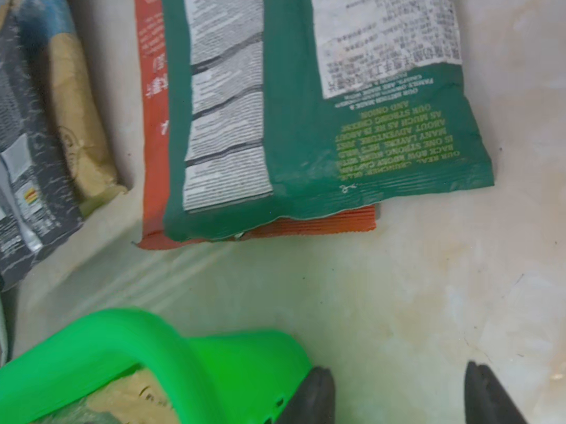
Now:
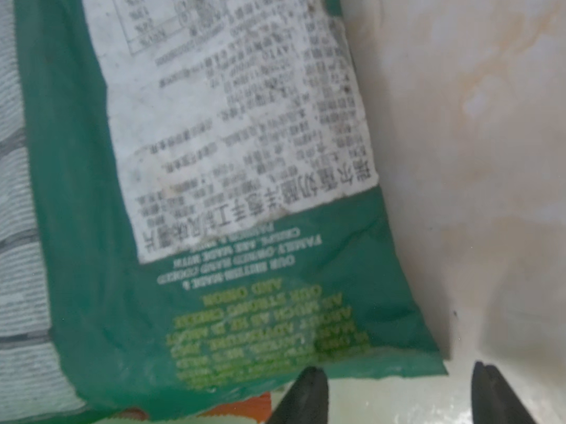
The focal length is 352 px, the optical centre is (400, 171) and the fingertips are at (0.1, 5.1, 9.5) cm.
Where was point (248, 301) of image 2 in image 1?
[387, 114]
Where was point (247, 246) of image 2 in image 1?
[390, 85]
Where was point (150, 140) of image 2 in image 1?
[337, 35]
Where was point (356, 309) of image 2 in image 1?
[448, 123]
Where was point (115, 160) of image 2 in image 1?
[316, 45]
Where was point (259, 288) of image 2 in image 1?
[395, 106]
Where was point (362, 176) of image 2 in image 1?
[455, 57]
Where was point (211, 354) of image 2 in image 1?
[360, 147]
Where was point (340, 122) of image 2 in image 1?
[446, 25]
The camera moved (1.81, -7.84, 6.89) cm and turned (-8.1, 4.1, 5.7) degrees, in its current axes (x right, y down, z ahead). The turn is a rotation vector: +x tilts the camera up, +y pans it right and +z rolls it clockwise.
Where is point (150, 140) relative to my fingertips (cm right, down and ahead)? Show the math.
In image 1: (337, 35)
Lens distortion: small, but non-square pixels can throw off triangulation
Depth ≈ 9.9 cm
Right of the camera = (x - centre x) · depth / focal length = (150 - 400) · 9.9 / 352 = -7.0 cm
Down from the camera = (y - centre y) · depth / focal length = (140 - 171) · 9.9 / 352 = -0.9 cm
Offset = (right, down, depth) - fingertips = (-7.0, -0.9, 9.9) - (0.1, 5.1, 9.5) = (-7.1, -6.0, 0.4) cm
If I closed now, would that point be between the fingertips? no
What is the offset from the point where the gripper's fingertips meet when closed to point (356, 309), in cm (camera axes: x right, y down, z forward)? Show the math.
In image 1: (448, 123)
Lens distortion: small
Corrected for the turn = (448, 123) rotated by (8.1, -4.1, -5.7) degrees = (416, 68)
Shift in y = 68 - 309 = -241 px
Pixels from centre = 68 - 171 = -103 px
Depth = (focal length · move down - pixels from centre · move ahead) / shift = (352 · (-7.84) - (-103) · 6.89) / (-241) = (-2759.68 - (-709.67)) / (-241) = -2050.01 / (-241) = 8.5 cm
Right of the camera ≈ -1.1 cm
Down from the camera ≈ 3.1 cm
Offset = (right, down, depth) - fingertips = (-1.1, 3.1, 8.5) - (0.1, 5.1, 9.5) = (-1.2, -2.0, -1.0) cm
If I closed now, would that point be between the fingertips? no
